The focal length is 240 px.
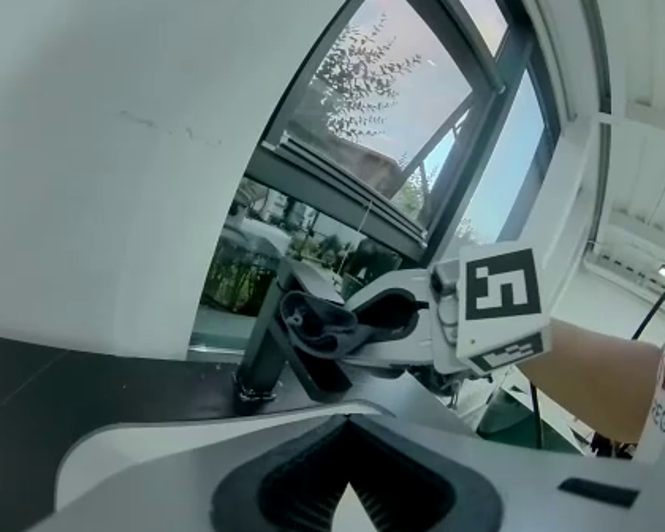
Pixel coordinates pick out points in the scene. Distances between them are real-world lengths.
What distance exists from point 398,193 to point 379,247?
0.755 ft

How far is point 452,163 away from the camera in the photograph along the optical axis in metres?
0.905

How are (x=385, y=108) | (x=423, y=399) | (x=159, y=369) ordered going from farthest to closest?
(x=385, y=108)
(x=423, y=399)
(x=159, y=369)

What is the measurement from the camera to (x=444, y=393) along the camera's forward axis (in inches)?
46.02

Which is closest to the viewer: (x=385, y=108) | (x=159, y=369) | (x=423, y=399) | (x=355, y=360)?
(x=355, y=360)

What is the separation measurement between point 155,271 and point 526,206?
6.633 ft

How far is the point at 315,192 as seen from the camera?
0.635m

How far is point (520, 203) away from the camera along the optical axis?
4.732 ft

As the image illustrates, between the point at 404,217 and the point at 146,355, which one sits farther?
the point at 404,217

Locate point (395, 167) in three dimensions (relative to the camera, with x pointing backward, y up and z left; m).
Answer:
(-0.790, 0.344, -0.210)

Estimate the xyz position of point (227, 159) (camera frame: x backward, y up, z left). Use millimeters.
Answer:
(-261, 126, 122)

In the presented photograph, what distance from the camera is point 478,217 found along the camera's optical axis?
1.231 meters

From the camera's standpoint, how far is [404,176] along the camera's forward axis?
2.701 feet

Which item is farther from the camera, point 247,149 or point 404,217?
point 404,217

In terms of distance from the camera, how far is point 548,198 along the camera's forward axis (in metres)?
1.266

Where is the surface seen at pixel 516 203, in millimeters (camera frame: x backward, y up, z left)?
(-1455, 489, -1316)

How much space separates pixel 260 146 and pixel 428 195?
0.673m

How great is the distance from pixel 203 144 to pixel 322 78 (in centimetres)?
49.4

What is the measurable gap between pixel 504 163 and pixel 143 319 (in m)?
1.710

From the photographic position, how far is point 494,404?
1279 millimetres

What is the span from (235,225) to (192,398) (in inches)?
21.32

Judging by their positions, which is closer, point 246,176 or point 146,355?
point 146,355

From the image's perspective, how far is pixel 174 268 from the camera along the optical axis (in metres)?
0.268
